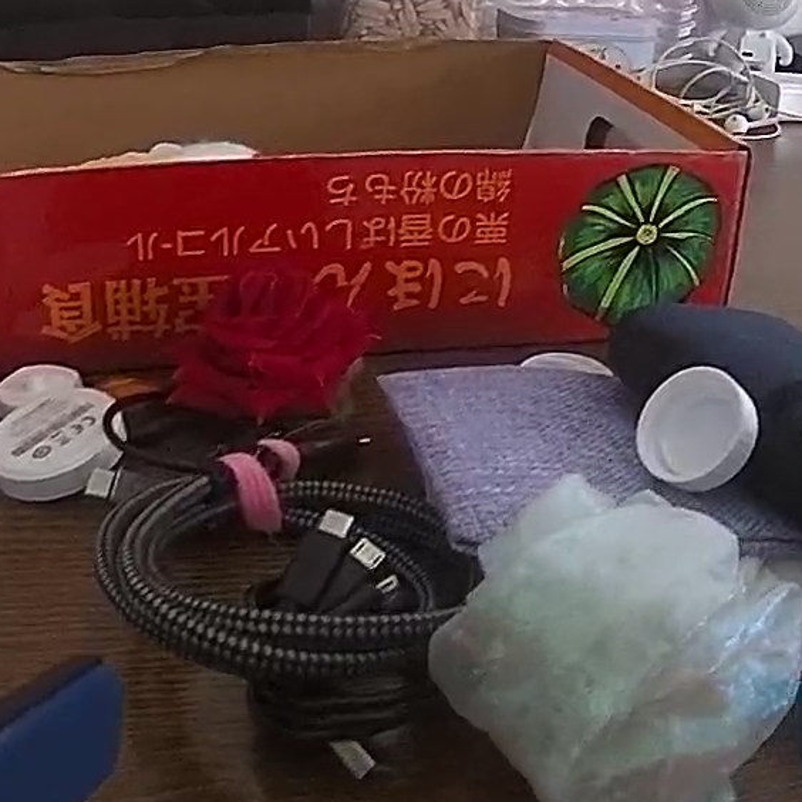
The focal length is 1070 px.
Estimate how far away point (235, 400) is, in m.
0.29
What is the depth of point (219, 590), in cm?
24.5
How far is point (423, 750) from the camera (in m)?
0.20
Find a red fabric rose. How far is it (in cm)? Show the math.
Pixel: (273, 347)
Edges: (233, 417), (313, 285)
Apparent size = sqrt((313 - 233)**2 + (417 - 285)**2) = 154 px
Physical size ~ 4.4 cm
Depth = focal length * physical size / apparent size = 1070 * 4.4 / 154 = 30.6 cm
